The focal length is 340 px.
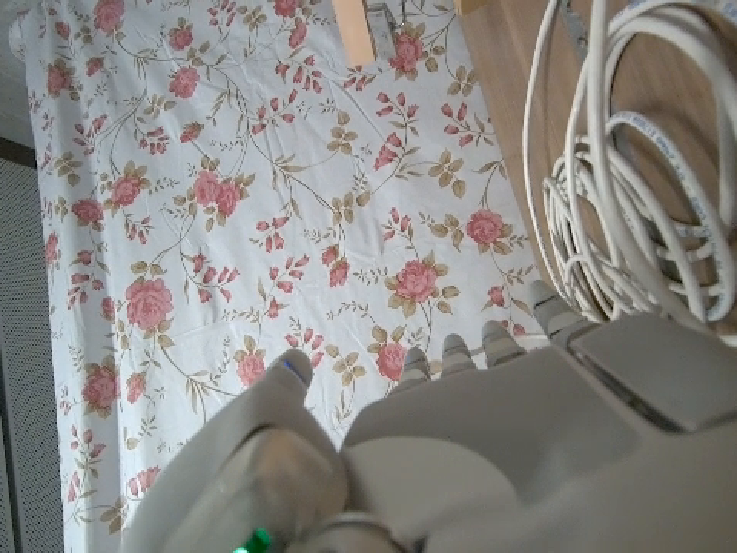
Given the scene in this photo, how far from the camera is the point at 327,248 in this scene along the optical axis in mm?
530

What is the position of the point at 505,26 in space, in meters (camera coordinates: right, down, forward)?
(0.136, -0.225, 0.336)

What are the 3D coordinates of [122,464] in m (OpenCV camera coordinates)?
(-0.403, 0.284, 0.570)

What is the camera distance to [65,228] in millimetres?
668

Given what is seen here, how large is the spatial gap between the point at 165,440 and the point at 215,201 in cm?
35.9

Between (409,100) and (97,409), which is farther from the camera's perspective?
(97,409)

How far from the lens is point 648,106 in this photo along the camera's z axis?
0.561 feet

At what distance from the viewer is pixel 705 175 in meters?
0.146

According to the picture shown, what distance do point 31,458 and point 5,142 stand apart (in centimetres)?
106.6

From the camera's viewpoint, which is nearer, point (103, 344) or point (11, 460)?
point (103, 344)

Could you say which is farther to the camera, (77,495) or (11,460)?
(11,460)

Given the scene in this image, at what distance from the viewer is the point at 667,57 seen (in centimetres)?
15.2

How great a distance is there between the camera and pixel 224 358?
1.782ft

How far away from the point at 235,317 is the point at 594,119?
533mm

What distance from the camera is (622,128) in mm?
194

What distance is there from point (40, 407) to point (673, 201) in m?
1.639

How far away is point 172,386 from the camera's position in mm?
553
